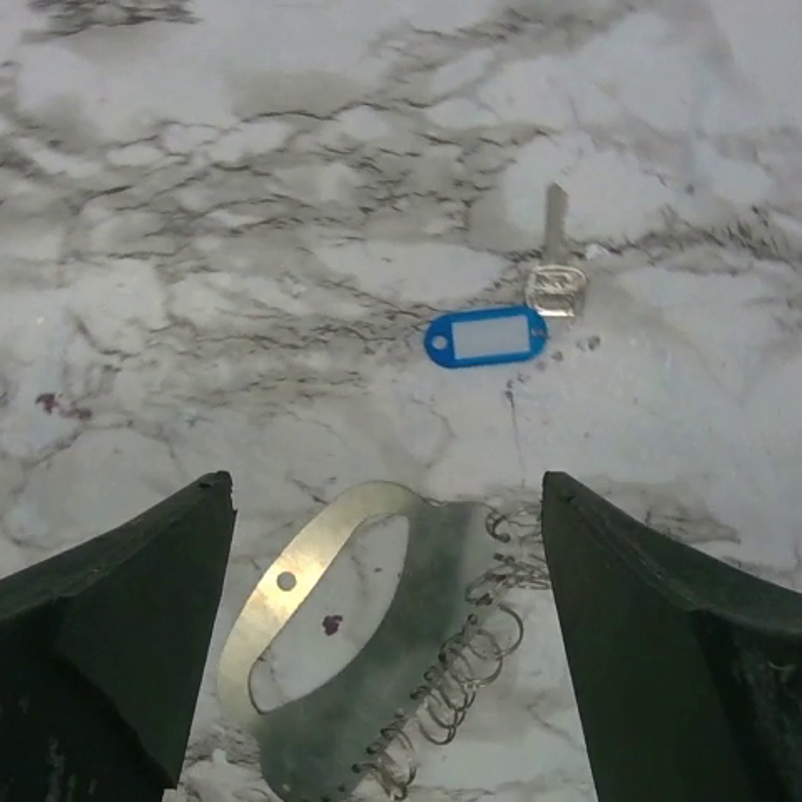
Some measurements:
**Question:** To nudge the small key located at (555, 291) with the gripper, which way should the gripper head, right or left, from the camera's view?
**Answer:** right

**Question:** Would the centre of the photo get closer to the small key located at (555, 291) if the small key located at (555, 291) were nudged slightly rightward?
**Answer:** no

